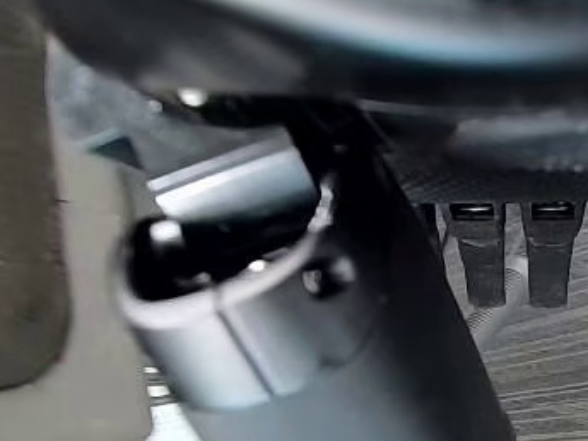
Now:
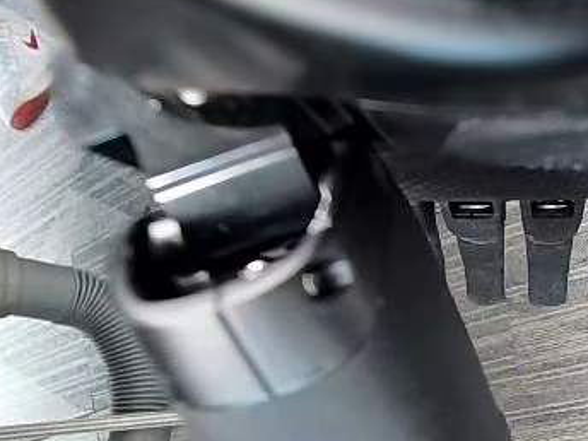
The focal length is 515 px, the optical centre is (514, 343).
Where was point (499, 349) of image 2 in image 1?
out of view
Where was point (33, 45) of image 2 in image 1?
hidden
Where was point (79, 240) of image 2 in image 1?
hidden
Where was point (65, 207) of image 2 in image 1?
hidden
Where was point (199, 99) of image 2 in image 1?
on the gripper
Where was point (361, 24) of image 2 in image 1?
on the gripper
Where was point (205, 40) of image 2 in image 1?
on the gripper
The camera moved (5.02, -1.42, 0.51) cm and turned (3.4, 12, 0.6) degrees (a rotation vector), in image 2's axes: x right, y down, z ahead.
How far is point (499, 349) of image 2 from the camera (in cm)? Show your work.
Match in image 1: out of view, so can't triangulate
Estimated depth ≈ 67.4 cm
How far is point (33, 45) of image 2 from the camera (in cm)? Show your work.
Match in image 1: hidden, so can't triangulate
Estimated depth ≈ 98.6 cm
